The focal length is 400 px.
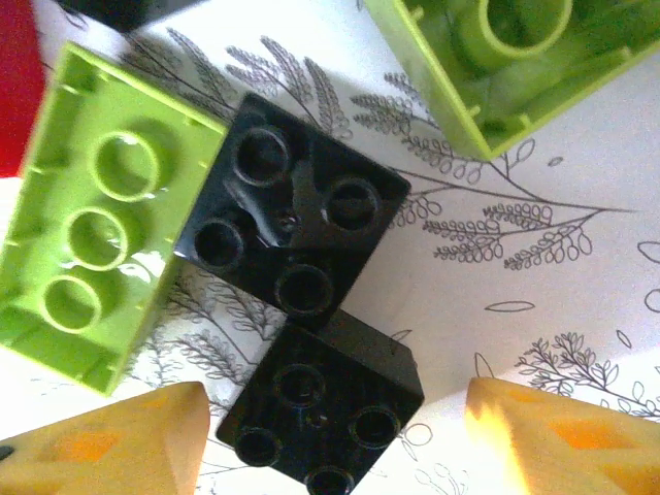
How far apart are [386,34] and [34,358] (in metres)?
0.098

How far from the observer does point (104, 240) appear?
8.4 cm

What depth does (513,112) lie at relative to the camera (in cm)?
7.7

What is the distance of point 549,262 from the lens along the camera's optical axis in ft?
0.291

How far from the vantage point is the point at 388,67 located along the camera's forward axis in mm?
80

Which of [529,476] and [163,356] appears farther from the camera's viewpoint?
[163,356]

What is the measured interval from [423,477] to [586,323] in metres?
0.057

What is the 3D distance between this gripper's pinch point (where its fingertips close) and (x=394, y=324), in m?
0.022

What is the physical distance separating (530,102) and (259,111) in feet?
0.159

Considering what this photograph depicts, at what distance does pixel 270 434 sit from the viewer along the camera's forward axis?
7.5 centimetres

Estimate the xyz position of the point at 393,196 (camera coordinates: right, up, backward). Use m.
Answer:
(0.010, 0.008, -0.066)

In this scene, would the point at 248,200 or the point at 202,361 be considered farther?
the point at 202,361

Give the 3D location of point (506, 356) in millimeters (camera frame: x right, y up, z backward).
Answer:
(41, -26, -95)

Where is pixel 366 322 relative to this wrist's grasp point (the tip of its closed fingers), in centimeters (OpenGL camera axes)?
(0.7, 1.8, -0.1)

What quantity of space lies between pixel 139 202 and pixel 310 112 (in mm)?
39

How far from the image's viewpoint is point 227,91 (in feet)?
0.269

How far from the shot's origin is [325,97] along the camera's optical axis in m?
0.082

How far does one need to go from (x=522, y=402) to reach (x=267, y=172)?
64mm

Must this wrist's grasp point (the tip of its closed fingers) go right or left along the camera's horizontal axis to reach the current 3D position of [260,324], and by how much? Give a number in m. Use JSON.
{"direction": "left", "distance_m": 0.018}

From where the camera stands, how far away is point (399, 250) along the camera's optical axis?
0.293 feet

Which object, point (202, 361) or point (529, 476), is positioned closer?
point (529, 476)

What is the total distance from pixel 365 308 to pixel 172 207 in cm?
4.7

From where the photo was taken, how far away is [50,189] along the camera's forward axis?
0.264ft

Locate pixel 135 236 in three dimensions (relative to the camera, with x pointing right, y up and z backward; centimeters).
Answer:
(-4.0, 0.2, -8.1)
